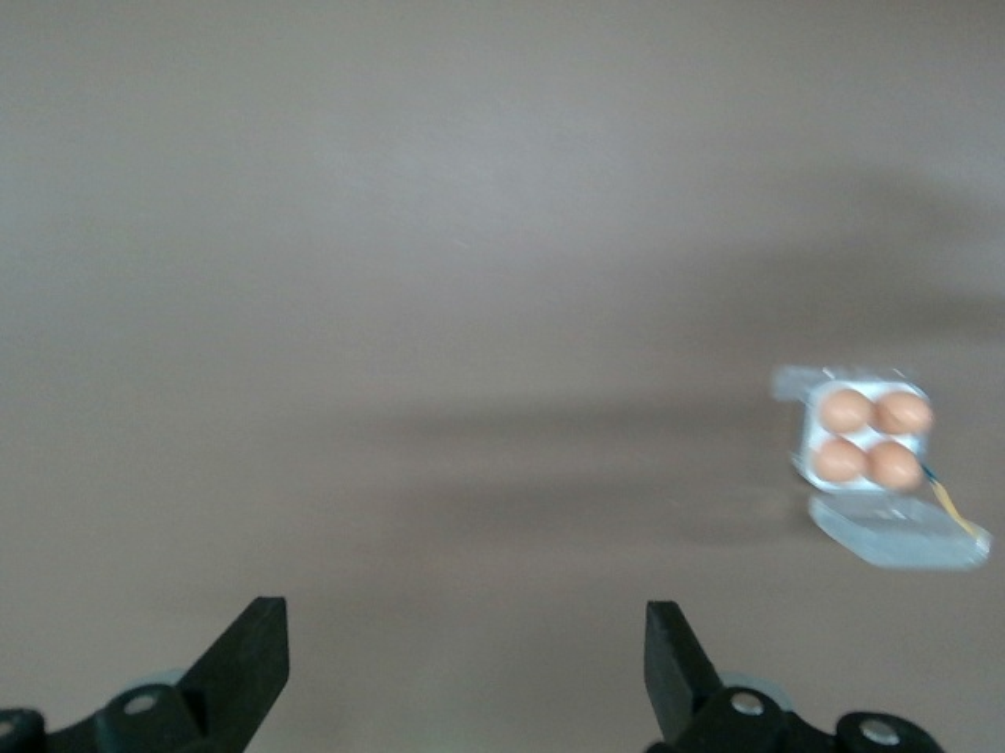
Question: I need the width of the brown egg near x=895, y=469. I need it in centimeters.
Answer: approximately 4.3 cm

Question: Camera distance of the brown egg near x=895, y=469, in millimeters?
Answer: approximately 531 mm

